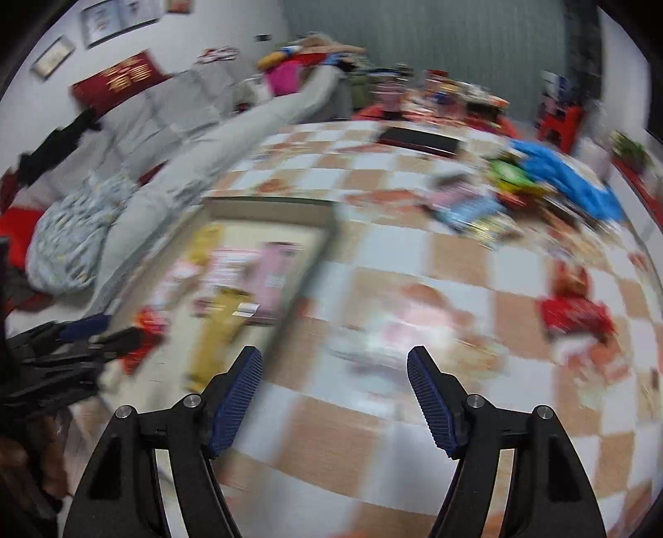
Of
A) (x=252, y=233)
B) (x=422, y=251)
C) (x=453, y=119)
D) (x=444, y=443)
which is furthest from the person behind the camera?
(x=453, y=119)

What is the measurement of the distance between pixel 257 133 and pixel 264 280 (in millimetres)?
1261

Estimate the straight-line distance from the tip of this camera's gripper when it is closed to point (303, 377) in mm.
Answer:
67

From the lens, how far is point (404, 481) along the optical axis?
0.12 meters

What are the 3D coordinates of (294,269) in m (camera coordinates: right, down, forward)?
(-0.039, -0.013, 0.248)

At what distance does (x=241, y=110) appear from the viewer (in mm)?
1431

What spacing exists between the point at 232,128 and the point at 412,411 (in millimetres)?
1422

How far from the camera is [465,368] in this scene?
6.38 inches

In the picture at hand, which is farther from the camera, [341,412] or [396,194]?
[396,194]

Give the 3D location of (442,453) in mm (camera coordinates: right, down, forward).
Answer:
(71, 112, 129)

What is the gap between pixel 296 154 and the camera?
0.43 metres

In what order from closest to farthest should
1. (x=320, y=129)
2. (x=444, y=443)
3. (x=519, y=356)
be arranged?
1. (x=444, y=443)
2. (x=519, y=356)
3. (x=320, y=129)

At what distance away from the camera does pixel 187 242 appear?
0.992 ft

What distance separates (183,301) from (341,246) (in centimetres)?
18.1

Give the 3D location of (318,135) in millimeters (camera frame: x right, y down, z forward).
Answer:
(-36, -322, 488)

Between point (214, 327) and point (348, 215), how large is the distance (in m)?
0.19

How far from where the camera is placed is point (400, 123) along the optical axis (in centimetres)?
46.2

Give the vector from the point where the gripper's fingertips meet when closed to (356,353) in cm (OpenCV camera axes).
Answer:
(1.6, 1.6, 5.7)

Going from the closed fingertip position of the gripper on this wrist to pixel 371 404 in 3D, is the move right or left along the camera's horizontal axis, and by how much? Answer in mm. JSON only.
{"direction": "right", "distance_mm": 24}

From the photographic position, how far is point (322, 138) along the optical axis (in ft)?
1.53

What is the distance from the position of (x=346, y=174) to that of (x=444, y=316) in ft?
0.85

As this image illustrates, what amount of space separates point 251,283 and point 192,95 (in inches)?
72.99

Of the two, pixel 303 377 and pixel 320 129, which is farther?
pixel 320 129

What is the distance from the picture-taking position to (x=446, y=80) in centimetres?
81.7

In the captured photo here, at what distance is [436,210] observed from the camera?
0.27 metres

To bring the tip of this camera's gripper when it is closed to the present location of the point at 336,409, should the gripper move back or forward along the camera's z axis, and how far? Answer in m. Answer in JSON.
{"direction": "forward", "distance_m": 0.033}

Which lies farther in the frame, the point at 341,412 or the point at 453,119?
the point at 453,119
